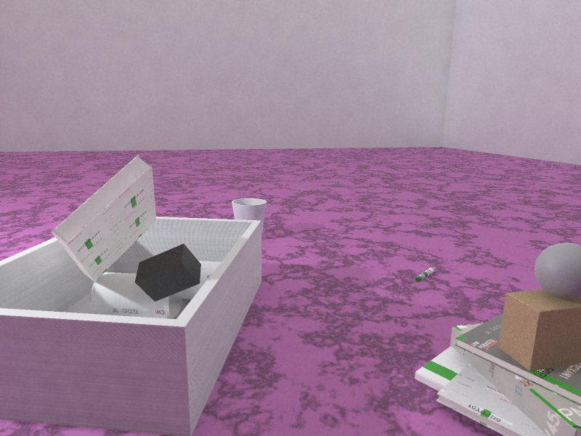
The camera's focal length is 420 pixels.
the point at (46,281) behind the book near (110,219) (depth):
4 inches
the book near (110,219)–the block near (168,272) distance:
4 inches
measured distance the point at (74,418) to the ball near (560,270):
20 inches
